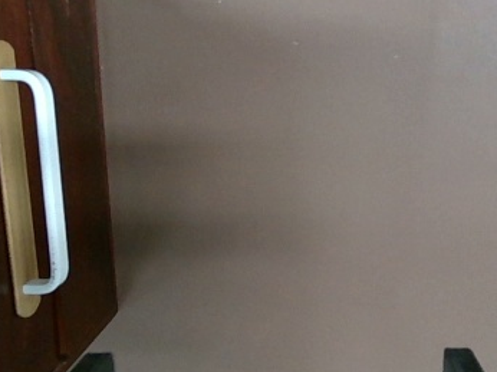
Moving straight along its axis, the tool tip reaches the level of the handle @ (43, 96) after 0.248 m.
The side-to-side move that centers the gripper on the handle @ (43, 96) is 0.183 m to the left.
